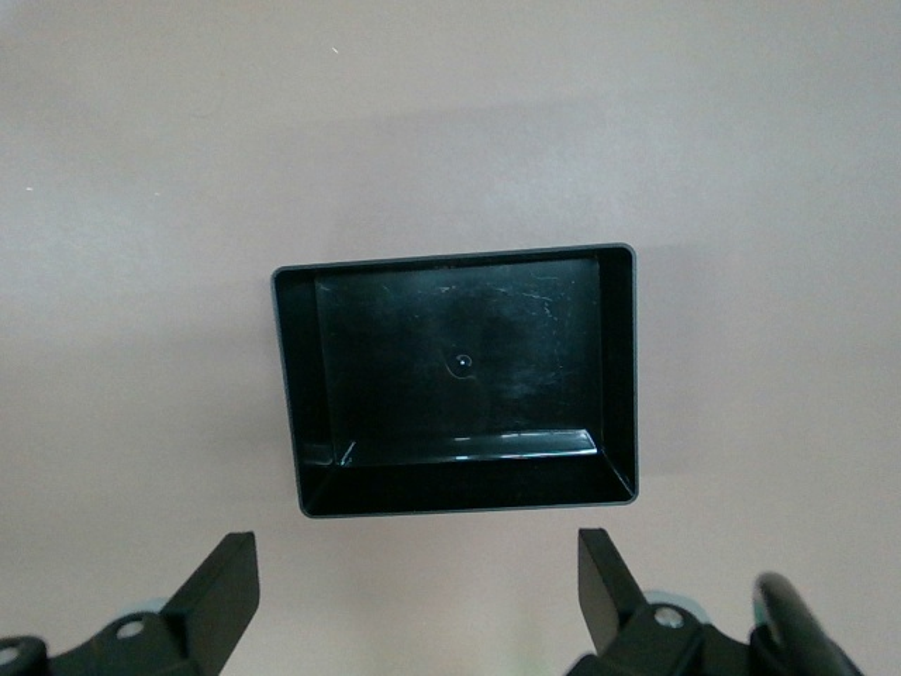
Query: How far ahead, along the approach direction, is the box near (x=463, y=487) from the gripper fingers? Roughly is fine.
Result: 38 centimetres
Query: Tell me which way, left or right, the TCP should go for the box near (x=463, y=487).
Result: right
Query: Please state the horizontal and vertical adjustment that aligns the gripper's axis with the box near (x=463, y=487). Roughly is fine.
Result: right: 2 centimetres; down: 14 centimetres
